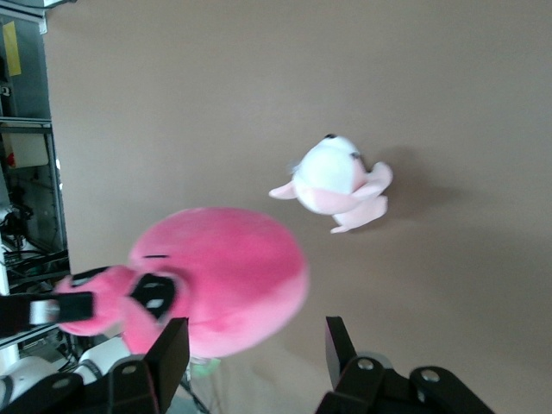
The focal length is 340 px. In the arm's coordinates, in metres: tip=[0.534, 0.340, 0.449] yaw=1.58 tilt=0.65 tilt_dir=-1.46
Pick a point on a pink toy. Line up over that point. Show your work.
Pink toy: pixel (330, 183)
Where the gripper would land: (442, 203)
Error right in the image ≈ -0.111 m
Error up in the image ≈ 0.041 m
Image right, in the arm's axes = (cos(yaw), sin(yaw)) = (cos(1.58), sin(1.58)) = (-0.009, 1.000)
Image up, in the arm's axes = (-sin(yaw), cos(yaw)) = (-1.000, -0.009)
Move = error right × image right + error up × image up = -0.111 × (-0.009, 1.000) + 0.041 × (-1.000, -0.009) = (-0.040, -0.111) m
New position = tip + move = (0.534, 0.340) + (-0.040, -0.111) = (0.494, 0.229) m
Length of the move = √((-0.040)² + (-0.111)²) = 0.118 m
Lined up to begin with (within 0.02 m)? 0.118 ≥ 0.02, so no
